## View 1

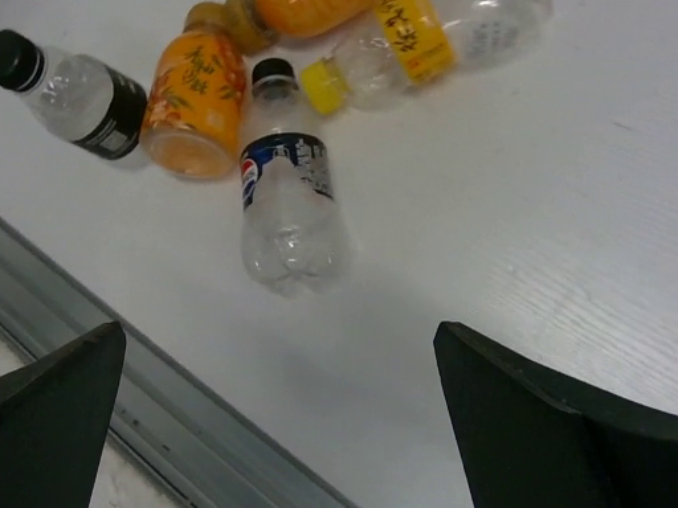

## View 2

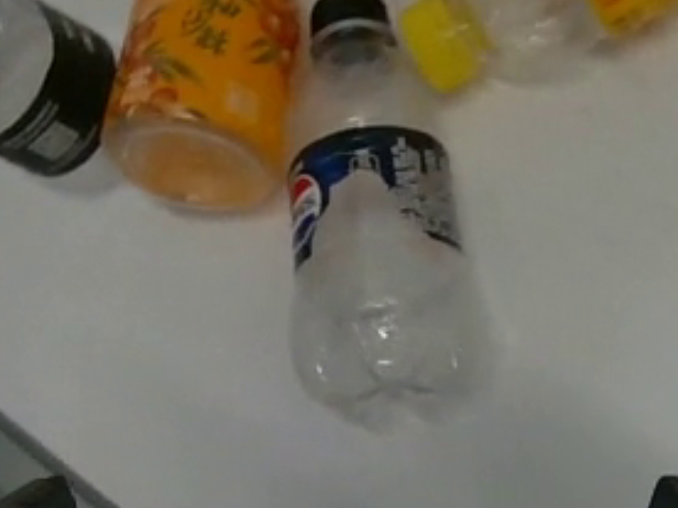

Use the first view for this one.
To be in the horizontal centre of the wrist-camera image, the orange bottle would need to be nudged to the right.
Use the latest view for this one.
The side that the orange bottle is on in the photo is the left.
